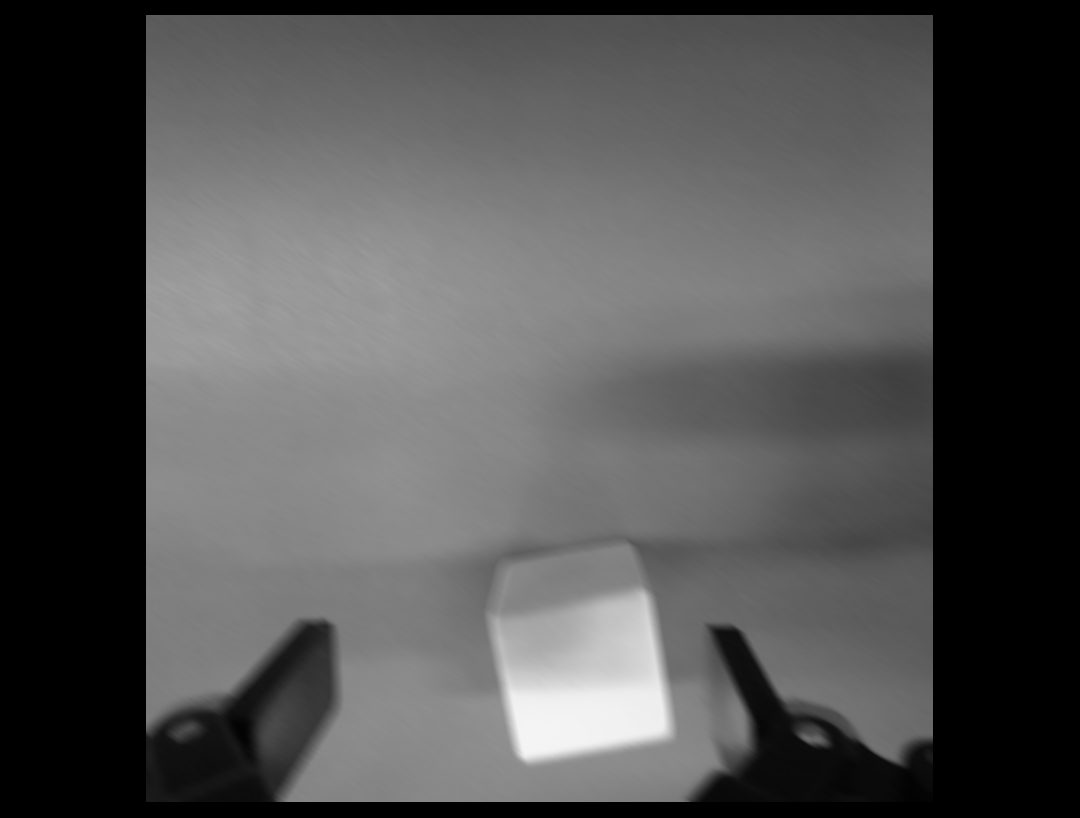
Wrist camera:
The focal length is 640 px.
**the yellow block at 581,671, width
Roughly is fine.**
Roughly 5 centimeters

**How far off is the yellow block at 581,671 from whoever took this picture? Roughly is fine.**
Roughly 19 centimeters

